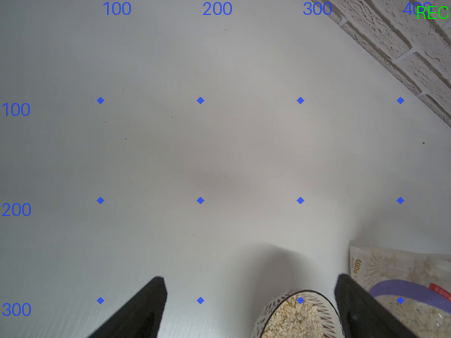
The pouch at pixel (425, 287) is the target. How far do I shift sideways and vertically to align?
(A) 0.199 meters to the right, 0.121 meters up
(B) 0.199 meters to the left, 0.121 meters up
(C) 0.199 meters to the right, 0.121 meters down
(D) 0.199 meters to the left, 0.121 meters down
C
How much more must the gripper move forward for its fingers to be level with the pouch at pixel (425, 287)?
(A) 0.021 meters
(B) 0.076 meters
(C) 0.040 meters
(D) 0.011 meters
B
